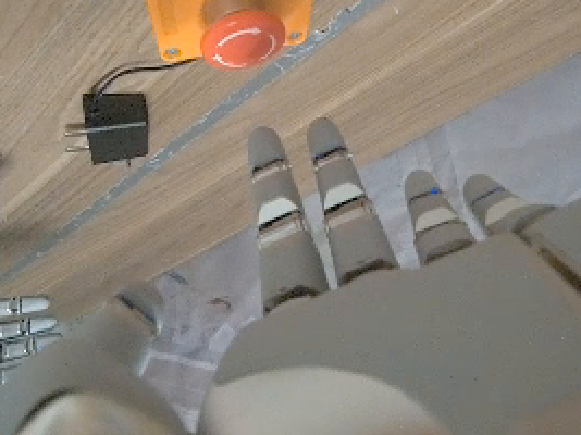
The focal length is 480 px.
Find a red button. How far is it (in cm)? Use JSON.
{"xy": [242, 40], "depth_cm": 21.2}
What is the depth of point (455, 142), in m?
0.552
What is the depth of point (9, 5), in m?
0.273
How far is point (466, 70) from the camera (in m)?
0.472
